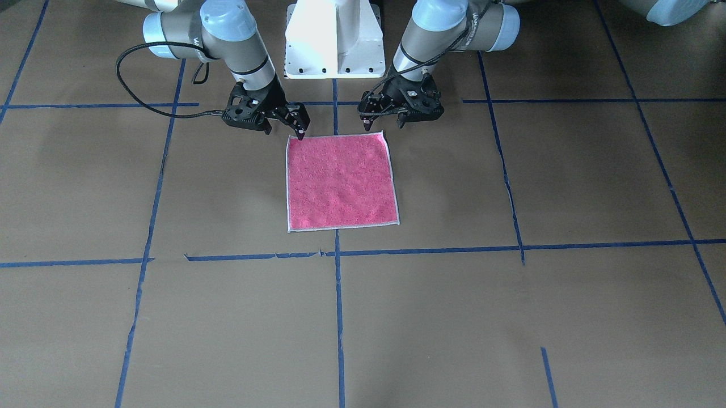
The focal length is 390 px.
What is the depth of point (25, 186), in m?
0.866
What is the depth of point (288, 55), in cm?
103.5
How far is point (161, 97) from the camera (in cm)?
97.7
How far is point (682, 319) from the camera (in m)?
0.812
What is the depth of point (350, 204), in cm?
88.0
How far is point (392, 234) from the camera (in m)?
0.860
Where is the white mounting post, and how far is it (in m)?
(324, 38), 1.004 m
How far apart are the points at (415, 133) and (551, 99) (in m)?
0.387
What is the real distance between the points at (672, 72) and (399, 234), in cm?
93.4
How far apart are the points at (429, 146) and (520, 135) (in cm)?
23.6
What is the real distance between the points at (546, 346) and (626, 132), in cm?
61.0
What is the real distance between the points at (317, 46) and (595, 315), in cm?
91.8
